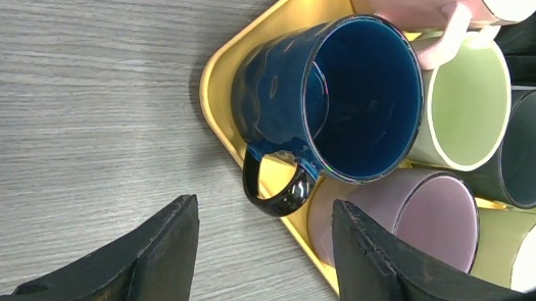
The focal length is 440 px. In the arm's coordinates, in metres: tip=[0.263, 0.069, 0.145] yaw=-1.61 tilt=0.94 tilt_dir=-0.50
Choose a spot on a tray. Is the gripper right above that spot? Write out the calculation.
Tray: at (317, 2)
Where the gripper would land: (148, 169)
Offset right in the picture ~ 0.121 m
Offset up in the picture ~ 0.114 m
Picture right, in the arm's axes = (cos(yaw), sin(yaw)) = (cos(-1.61), sin(-1.61)) = (-0.039, -0.999)
Picture up, in the arm's axes = (-sin(yaw), cos(yaw)) = (0.999, -0.039)
Move = offset right * picture right + offset up * picture up = 0.121 * (-0.039, -0.999) + 0.114 * (0.999, -0.039) = (0.109, -0.125) m
Target = tip + move = (0.263, 0.069) + (0.109, -0.125) = (0.372, -0.056) m
Length of the move = sqrt(0.109**2 + (-0.125)**2) = 0.166 m
Lined up (within 0.02 m)? 0.166 >= 0.02, so no
